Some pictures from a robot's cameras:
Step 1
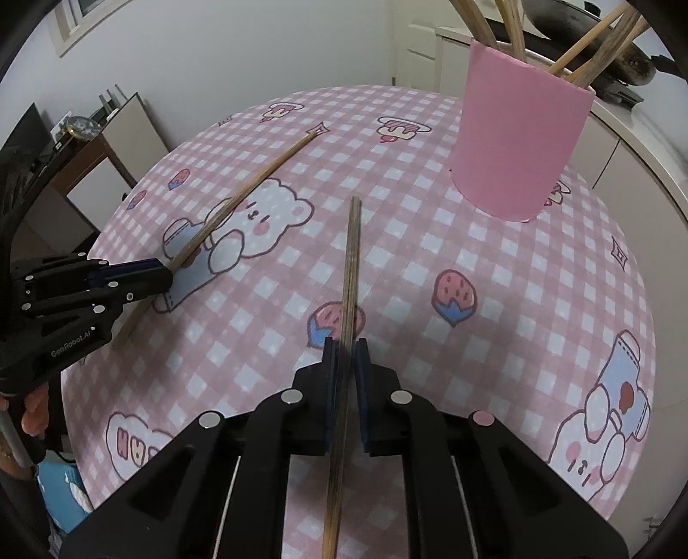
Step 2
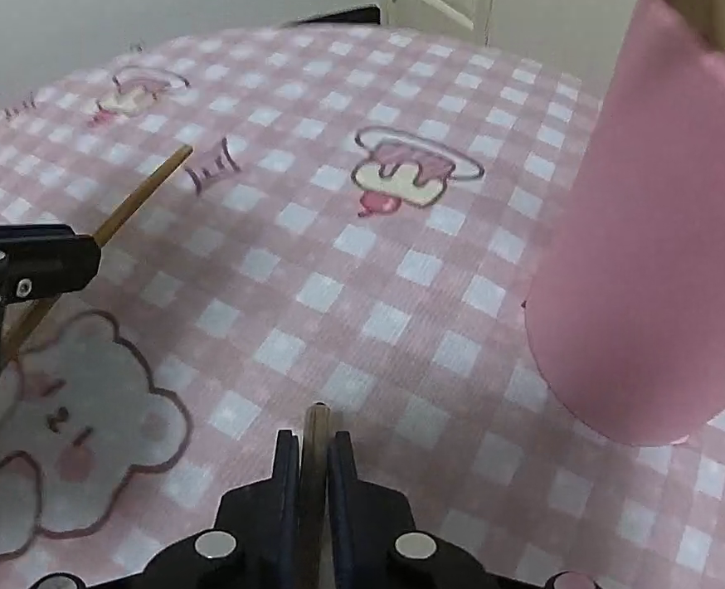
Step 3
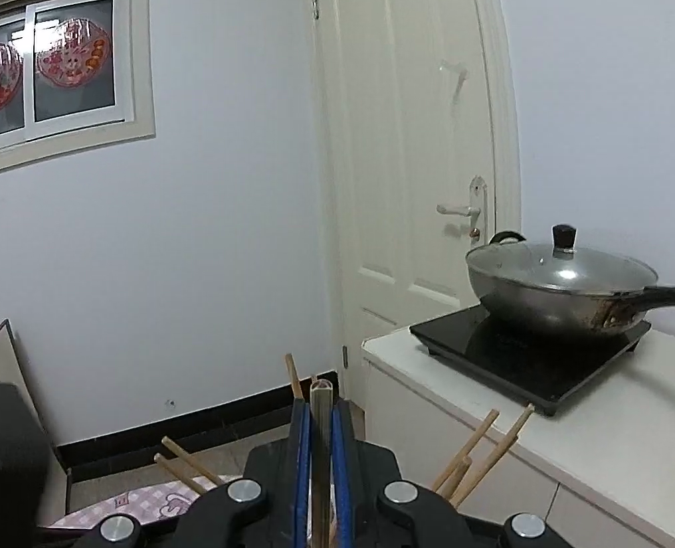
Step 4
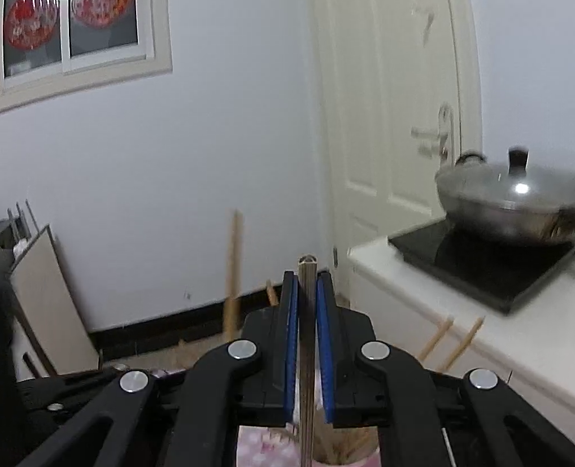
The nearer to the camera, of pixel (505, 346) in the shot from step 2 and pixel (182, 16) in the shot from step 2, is pixel (505, 346) in the shot from step 2.
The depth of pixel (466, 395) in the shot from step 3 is 50.1 centimeters.
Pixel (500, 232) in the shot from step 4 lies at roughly 46.7 centimeters from the camera.
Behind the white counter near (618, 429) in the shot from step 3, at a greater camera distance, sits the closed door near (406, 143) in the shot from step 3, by 83.4 centimeters.
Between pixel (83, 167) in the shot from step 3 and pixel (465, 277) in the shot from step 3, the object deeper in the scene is pixel (83, 167) in the shot from step 3.
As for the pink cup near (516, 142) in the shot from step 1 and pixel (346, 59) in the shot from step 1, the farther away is pixel (346, 59) in the shot from step 1.
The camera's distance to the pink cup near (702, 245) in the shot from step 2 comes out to 8.0 centimeters.
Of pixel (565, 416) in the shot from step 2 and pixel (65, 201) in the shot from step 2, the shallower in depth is pixel (565, 416) in the shot from step 2.
